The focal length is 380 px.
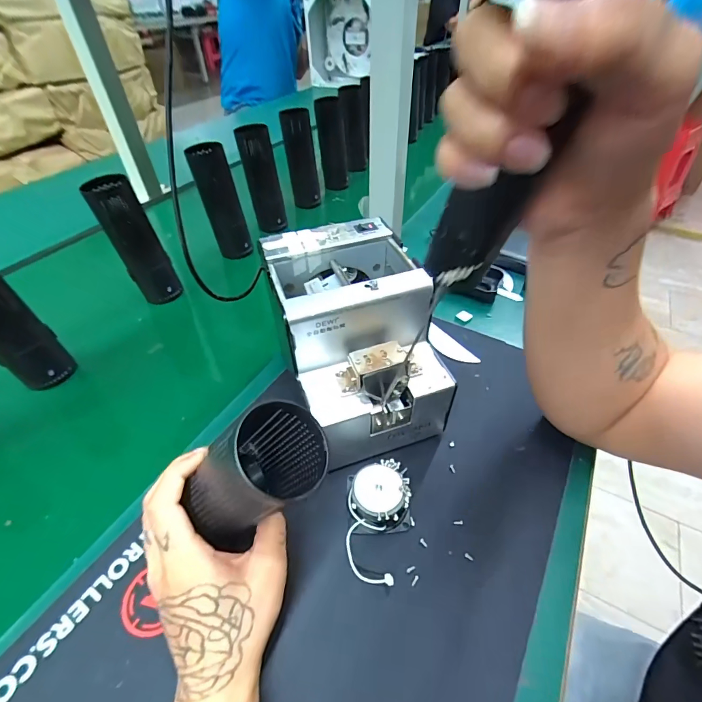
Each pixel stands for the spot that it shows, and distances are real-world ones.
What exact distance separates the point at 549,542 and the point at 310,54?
197.2 cm

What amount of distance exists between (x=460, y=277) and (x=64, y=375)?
48.5 centimetres

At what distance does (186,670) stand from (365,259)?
0.33 m

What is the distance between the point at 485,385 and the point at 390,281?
0.19 m

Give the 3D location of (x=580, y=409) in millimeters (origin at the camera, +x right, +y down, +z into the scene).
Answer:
(184, 47, 302)

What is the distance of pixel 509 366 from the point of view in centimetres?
44.2

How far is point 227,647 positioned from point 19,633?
183 millimetres

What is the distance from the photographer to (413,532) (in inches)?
12.13

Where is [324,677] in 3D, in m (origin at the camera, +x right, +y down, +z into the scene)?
(-0.018, 0.213, 0.247)

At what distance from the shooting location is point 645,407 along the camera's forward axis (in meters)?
0.28

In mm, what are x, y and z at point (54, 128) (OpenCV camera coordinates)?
(-1234, -923, 1568)

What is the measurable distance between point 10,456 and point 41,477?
4.2 centimetres

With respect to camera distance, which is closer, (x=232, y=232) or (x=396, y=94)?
(x=396, y=94)

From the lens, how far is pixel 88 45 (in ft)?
2.09

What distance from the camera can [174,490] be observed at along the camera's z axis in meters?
0.23

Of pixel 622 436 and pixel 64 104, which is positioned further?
pixel 64 104

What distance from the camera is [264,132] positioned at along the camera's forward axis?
60.8 cm

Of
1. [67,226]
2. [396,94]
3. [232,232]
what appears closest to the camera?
[396,94]

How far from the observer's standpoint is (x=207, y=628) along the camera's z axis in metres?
0.21

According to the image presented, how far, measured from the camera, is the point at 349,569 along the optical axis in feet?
0.94

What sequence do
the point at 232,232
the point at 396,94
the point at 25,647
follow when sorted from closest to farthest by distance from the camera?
the point at 25,647 → the point at 396,94 → the point at 232,232

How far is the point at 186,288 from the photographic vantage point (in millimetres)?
594
